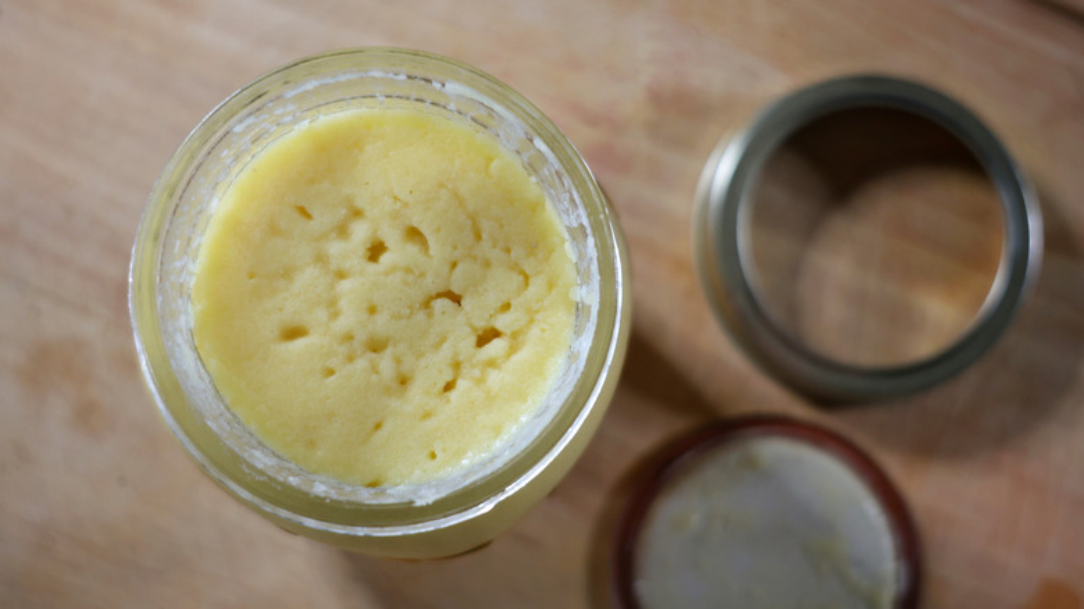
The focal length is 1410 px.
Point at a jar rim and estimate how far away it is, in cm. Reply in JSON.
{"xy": [492, 485], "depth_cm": 20.7}
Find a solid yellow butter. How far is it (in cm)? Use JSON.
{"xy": [384, 296], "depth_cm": 21.2}
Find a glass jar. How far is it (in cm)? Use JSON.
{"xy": [275, 474], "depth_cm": 20.7}
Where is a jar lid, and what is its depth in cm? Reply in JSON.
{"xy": [738, 264], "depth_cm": 27.1}
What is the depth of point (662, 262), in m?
0.270
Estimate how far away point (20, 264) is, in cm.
26.4
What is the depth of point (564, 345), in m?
0.213
